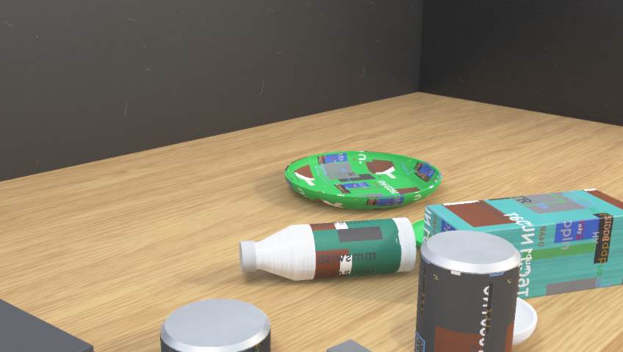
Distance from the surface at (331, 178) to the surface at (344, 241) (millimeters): 330
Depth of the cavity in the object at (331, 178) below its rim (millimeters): 23
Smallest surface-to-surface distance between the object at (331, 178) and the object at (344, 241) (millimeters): 121
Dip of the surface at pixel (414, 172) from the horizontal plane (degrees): 38
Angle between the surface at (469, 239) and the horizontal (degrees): 0
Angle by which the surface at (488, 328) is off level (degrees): 90
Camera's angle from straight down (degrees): 73
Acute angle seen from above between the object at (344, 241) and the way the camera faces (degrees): 78
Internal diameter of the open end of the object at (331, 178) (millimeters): 203
